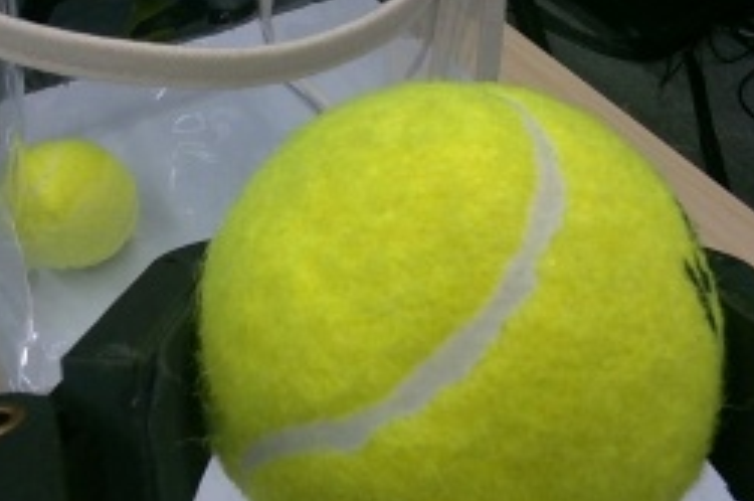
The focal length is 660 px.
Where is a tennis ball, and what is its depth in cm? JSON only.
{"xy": [67, 191], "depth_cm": 31.0}
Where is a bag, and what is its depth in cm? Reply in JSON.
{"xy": [152, 19], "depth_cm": 40.8}
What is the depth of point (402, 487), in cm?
6.2
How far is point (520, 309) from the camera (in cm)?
6.1
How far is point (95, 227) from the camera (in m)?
0.322
